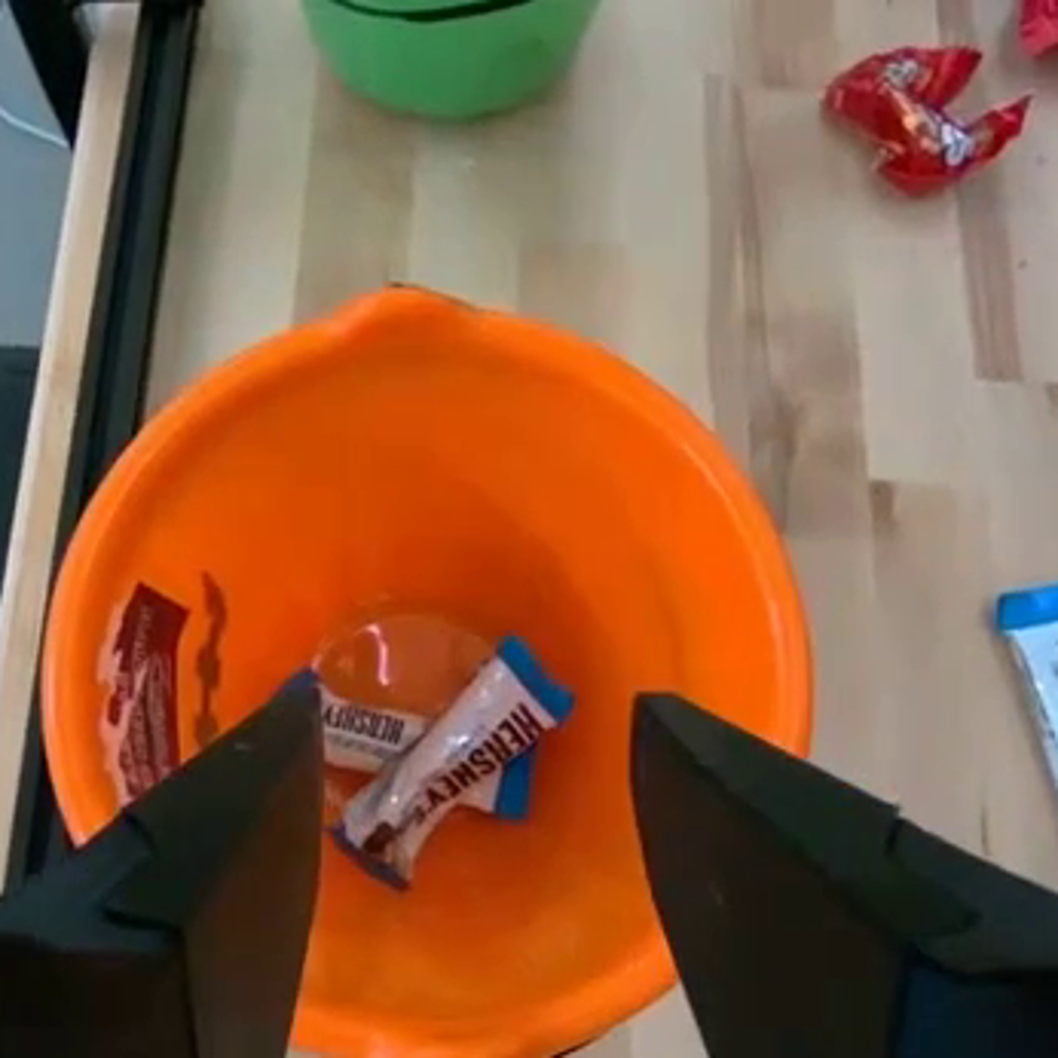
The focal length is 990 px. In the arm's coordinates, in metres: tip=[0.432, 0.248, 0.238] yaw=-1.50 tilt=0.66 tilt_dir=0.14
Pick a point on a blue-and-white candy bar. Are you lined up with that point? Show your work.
Blue-and-white candy bar: pixel (451, 759)
Where the gripper would land if lowered vertically: (461, 827)
Error right in the image ≈ -0.003 m
Error up in the image ≈ 0.019 m
Image right, in the arm's axes = (cos(yaw), sin(yaw)) = (cos(-1.50), sin(-1.50)) = (0.071, -0.997)
Image up, in the arm's axes = (-sin(yaw), cos(yaw)) = (0.997, 0.071)
Move = error right * image right + error up * image up = -0.003 * (0.071, -0.997) + 0.019 * (0.997, 0.071) = (0.019, 0.004) m
Goal = tip + move = (0.432, 0.248) + (0.019, 0.004) = (0.451, 0.252) m
Length of the move = sqrt(0.019^2 + 0.004^2) = 0.019 m
Lined up (within 0.02 m)? 0.019 < 0.02, so yes
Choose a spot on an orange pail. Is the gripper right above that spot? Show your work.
Orange pail: pixel (325, 460)
Where the gripper would land if lowered vertically: (461, 827)
Error right in the image ≈ -0.036 m
Error up in the image ≈ 0.095 m
Image right, in the arm's axes = (cos(yaw), sin(yaw)) = (cos(-1.50), sin(-1.50)) = (0.071, -0.997)
Image up, in the arm's axes = (-sin(yaw), cos(yaw)) = (0.997, 0.071)
Move = error right * image right + error up * image up = -0.036 * (0.071, -0.997) + 0.095 * (0.997, 0.071) = (0.092, 0.043) m
Goal = tip + move = (0.432, 0.248) + (0.092, 0.043) = (0.524, 0.291) m
Length of the move = sqrt(0.092^2 + 0.043^2) = 0.102 m
Lined up (within 0.02 m)? 0.102 >= 0.02, so no
